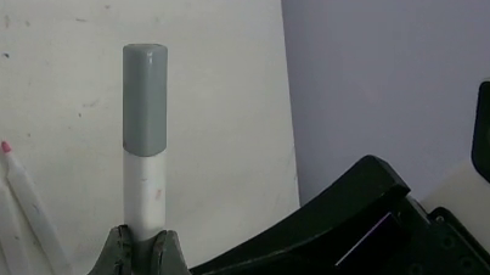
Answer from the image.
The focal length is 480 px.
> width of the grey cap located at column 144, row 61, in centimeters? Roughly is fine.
1 cm
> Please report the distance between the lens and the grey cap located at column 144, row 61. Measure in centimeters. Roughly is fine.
13 cm
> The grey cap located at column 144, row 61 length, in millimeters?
31 mm
